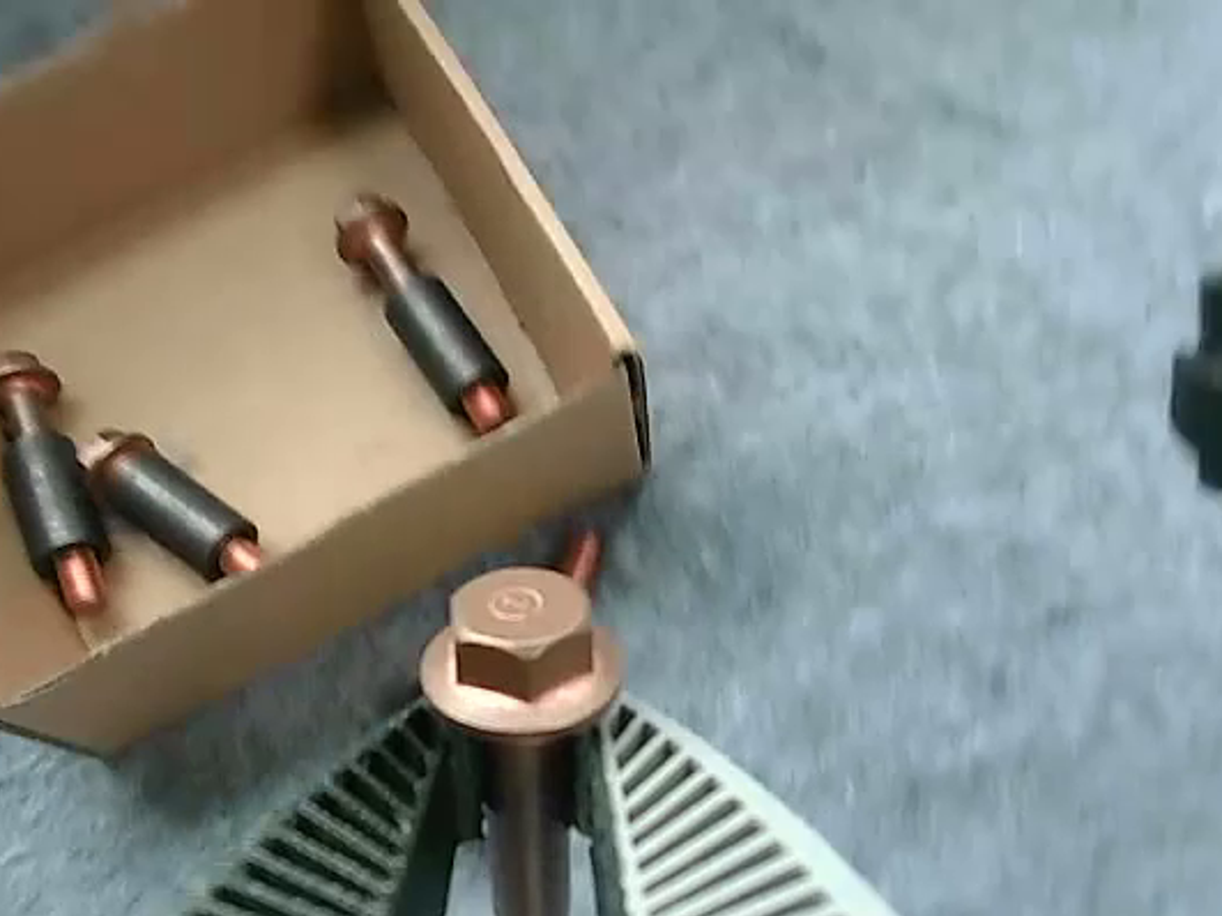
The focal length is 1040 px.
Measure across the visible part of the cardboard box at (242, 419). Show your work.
Real span: about 16.0 cm
Endpoints: (55, 58), (348, 622)
Span in the image = sqrt((348 - 55)^2 + (622 - 58)^2) = 636 px
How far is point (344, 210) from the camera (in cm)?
27.3
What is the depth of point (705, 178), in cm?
28.4
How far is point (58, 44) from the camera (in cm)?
33.1
